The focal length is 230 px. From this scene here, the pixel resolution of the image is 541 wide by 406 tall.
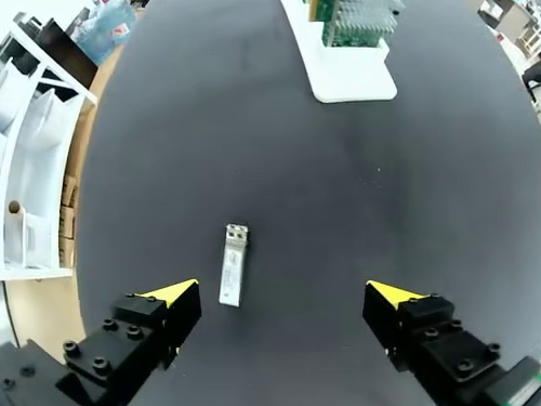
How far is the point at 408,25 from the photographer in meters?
0.193

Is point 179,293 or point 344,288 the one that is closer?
point 179,293

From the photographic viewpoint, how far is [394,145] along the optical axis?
0.166 metres

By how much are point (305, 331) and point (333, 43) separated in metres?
0.224

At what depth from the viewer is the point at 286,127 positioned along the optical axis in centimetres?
17.6

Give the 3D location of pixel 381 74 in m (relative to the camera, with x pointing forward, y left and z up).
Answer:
(0.173, -0.105, 0.124)

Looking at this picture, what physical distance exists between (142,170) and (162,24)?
0.227 metres

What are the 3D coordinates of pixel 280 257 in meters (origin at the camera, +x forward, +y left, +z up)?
(0.159, -0.007, -0.039)

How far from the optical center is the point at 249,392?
0.140 m

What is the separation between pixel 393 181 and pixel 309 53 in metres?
0.143

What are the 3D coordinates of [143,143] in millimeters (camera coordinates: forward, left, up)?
(184, 119, 55)

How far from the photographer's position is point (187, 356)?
0.149 metres

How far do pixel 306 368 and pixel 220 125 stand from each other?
21.0cm

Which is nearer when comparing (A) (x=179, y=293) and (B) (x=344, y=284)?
(A) (x=179, y=293)

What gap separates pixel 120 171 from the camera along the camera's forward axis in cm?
18.1

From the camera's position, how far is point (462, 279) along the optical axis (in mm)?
141

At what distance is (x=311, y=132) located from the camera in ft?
0.569

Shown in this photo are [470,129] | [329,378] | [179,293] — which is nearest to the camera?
[179,293]

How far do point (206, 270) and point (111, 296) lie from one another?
0.107m

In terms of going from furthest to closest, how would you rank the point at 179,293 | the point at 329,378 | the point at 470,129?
the point at 470,129 → the point at 329,378 → the point at 179,293

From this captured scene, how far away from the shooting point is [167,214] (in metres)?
0.171

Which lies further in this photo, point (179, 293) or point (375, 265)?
point (375, 265)

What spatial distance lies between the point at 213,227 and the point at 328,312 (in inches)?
4.16
